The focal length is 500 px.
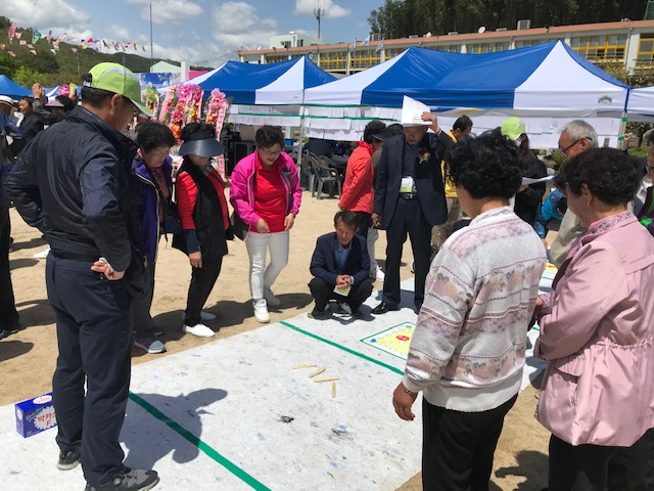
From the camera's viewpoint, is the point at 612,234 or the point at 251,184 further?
the point at 251,184

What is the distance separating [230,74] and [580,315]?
1501 cm

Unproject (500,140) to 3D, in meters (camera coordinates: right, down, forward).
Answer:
(0.62, -0.37, 1.77)

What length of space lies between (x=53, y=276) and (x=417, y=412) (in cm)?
233

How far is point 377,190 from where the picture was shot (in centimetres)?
489

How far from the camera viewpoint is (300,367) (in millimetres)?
3781

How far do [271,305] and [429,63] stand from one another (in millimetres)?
7577

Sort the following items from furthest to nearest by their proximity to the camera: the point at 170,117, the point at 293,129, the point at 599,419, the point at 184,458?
1. the point at 293,129
2. the point at 170,117
3. the point at 184,458
4. the point at 599,419

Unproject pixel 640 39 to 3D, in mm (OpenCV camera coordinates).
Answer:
(21833, -14354, 34625)

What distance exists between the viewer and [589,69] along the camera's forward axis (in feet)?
28.3

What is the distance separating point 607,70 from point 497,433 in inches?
1345

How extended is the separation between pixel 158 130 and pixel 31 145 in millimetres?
1458

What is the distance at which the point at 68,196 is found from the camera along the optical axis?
2057 millimetres

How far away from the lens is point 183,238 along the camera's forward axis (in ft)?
13.6

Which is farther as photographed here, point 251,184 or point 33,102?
point 33,102

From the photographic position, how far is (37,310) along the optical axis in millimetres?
4848

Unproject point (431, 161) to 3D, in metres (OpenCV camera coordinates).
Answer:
(0.97, -0.78, 4.61)

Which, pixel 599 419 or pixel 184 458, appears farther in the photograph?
pixel 184 458

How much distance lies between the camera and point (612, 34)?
35594 millimetres

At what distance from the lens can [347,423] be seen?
3104mm

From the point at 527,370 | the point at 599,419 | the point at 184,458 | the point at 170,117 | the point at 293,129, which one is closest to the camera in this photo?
the point at 599,419

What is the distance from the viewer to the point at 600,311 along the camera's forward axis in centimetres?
163

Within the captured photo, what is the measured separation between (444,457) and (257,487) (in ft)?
3.67
